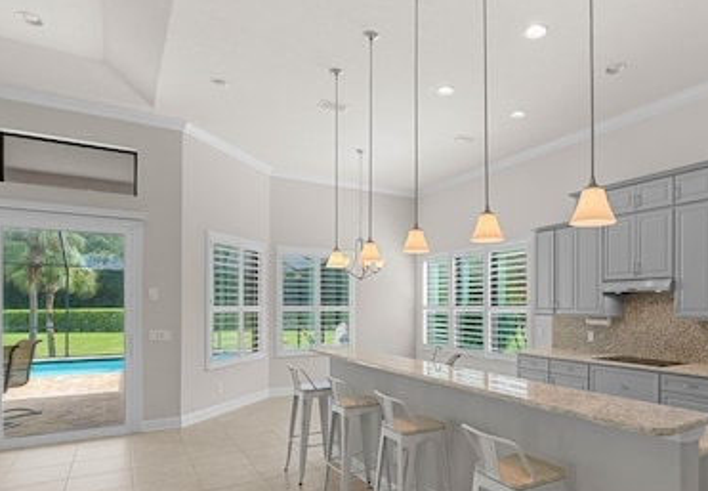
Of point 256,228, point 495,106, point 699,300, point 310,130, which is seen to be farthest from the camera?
point 256,228

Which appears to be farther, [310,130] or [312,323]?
[312,323]

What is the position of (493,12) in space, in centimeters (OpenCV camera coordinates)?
(100, -157, 342)

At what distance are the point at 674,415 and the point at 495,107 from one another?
3964 millimetres

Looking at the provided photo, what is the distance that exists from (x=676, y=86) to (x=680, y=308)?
2.06 m

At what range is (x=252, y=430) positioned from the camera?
544 centimetres

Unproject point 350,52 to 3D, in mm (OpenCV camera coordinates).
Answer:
(21, -1507, 4120)

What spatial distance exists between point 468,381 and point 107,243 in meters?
4.64

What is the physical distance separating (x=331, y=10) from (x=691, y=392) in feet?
13.0

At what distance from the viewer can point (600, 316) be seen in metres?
4.73

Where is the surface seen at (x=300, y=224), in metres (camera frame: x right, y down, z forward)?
(-0.76, -0.26, 7.76)

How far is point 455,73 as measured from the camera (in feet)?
14.3

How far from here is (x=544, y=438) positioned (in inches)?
82.3

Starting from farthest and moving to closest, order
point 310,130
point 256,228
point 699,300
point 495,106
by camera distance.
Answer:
point 256,228 > point 310,130 > point 495,106 > point 699,300

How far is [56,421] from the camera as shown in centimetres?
552

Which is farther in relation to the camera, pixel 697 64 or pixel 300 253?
pixel 300 253

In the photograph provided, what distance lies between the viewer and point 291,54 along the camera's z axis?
4.25 m

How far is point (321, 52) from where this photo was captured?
4.17 meters

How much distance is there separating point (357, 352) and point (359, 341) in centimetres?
378

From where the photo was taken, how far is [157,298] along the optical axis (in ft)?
18.8

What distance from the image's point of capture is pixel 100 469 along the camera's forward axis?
4355 millimetres

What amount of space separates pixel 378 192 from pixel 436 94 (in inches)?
146

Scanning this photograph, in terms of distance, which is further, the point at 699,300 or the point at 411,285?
the point at 411,285
